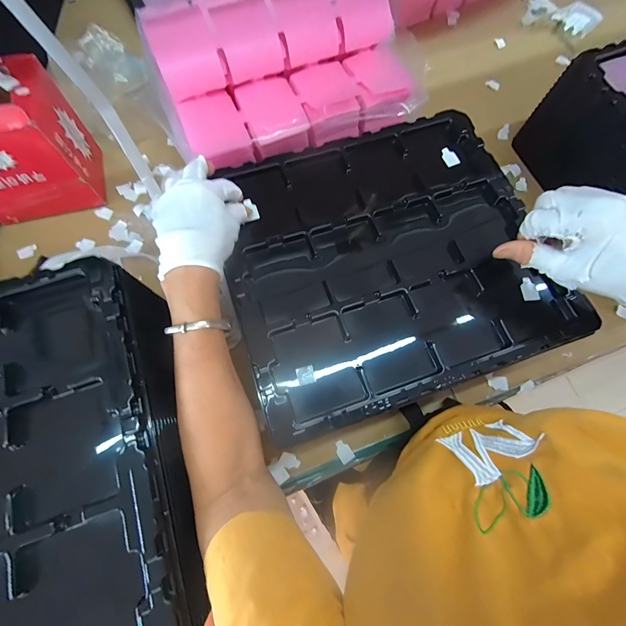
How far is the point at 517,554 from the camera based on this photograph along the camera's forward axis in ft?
0.58

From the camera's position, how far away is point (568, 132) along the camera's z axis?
1.401 ft

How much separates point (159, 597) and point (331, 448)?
216 mm

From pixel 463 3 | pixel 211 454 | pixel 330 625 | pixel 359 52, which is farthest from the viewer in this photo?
pixel 463 3

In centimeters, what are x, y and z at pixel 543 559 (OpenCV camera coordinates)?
(13.1, 14.0, 17.0)

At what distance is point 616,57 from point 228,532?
706 millimetres

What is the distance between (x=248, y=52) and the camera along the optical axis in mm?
379

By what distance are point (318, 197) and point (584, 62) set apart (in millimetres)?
376

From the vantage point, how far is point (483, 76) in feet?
2.03

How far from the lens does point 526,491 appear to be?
0.21m

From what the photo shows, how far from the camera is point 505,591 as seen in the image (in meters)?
0.16

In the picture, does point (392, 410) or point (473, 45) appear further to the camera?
point (473, 45)

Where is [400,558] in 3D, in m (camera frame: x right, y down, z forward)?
(0.060, 0.167, 0.204)

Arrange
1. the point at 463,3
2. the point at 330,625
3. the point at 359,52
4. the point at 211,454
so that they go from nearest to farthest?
the point at 330,625 → the point at 211,454 → the point at 359,52 → the point at 463,3

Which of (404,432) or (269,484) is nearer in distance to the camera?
(269,484)

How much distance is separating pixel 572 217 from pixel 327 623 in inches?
13.47

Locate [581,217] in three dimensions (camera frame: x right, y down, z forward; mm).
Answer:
(224, -80, 249)

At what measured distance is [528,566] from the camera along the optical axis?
0.17 meters

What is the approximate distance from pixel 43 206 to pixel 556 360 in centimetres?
76.3

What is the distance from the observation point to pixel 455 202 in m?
0.40

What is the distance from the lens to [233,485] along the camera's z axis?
0.811 ft

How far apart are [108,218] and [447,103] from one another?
74.5 cm

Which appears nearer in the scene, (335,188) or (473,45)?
(335,188)
